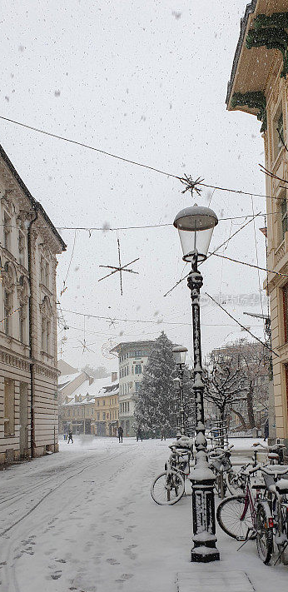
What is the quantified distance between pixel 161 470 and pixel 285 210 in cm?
900

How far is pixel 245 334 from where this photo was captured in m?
71.8

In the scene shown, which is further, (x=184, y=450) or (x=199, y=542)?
(x=184, y=450)

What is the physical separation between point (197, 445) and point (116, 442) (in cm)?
4665

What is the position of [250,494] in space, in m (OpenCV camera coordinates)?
(1.32, 2.45, 7.67)

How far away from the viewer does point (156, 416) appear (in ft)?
192

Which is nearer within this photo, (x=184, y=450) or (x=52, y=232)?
(x=184, y=450)

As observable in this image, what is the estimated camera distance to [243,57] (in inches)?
771

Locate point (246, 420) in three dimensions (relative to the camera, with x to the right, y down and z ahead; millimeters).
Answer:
(11667, 14079, 70537)

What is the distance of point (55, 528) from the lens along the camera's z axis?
931 cm

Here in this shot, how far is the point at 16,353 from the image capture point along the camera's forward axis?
2557 centimetres

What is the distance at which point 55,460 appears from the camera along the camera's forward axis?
26312 millimetres

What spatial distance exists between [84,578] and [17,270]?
21.3 meters

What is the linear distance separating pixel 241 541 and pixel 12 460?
18.4 metres

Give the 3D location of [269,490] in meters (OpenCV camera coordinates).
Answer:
(1.38, 2.15, 6.85)

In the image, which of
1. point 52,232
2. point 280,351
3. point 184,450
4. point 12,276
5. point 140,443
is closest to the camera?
point 184,450

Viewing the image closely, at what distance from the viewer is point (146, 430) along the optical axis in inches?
2318

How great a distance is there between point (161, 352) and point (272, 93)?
42.1 metres

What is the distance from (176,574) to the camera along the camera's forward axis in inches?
249

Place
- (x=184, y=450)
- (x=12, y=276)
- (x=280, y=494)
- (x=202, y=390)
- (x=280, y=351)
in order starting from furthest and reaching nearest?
(x=12, y=276)
(x=280, y=351)
(x=184, y=450)
(x=202, y=390)
(x=280, y=494)

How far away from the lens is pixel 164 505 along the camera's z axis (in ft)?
37.1

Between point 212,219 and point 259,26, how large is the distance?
37.9 feet
